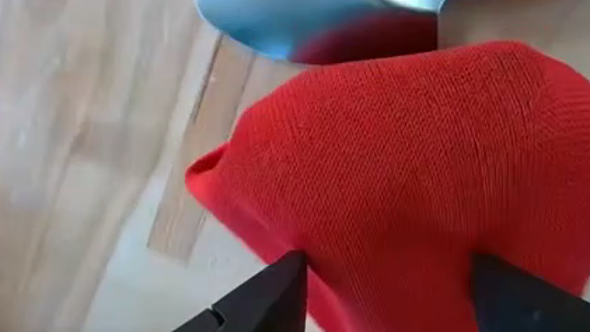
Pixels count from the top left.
what depth is the spot at pixel 67,128 at
Give it in mm.
Answer:
About 161 mm
How far away from the viewer does the spot at pixel 482,53 sit (mm)?
Answer:
About 102 mm
Let me know the depth of the spot at pixel 215,282. Give it in mm.
Answer:
About 173 mm
From where the camera stands, is the spot at pixel 240,95 or the spot at pixel 2,300 closer?
Answer:
The spot at pixel 240,95
how far away is the spot at pixel 482,53 from the spot at pixel 240,95
Give it in mm.
Answer:
About 75 mm
how far away is the spot at pixel 0,257 from the camera in this shot
Give it in mm.
Answer:
About 184 mm
